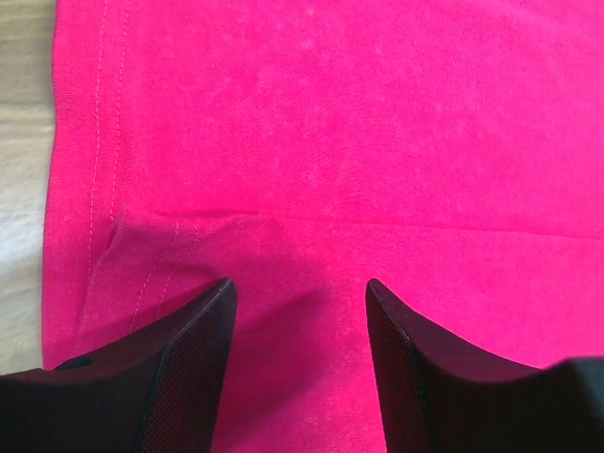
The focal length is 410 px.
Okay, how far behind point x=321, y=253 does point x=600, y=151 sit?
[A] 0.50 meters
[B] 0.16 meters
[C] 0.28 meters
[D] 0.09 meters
D
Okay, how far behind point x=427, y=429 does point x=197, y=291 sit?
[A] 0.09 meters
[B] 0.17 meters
A
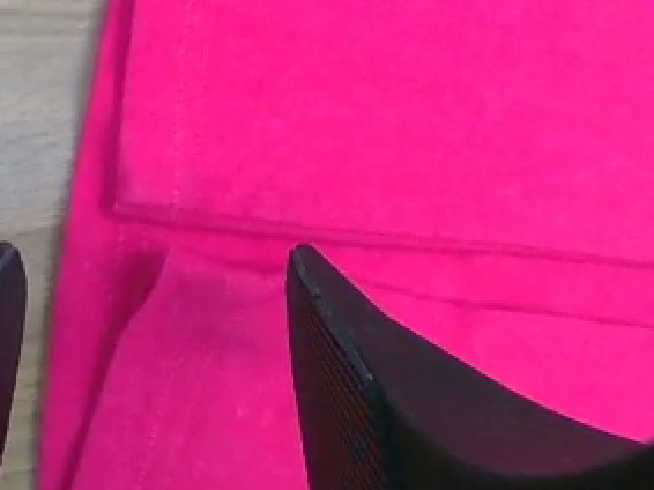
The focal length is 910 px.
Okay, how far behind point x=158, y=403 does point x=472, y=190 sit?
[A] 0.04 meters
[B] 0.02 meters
A
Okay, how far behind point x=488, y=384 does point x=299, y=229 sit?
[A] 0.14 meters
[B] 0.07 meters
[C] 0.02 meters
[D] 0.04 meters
A
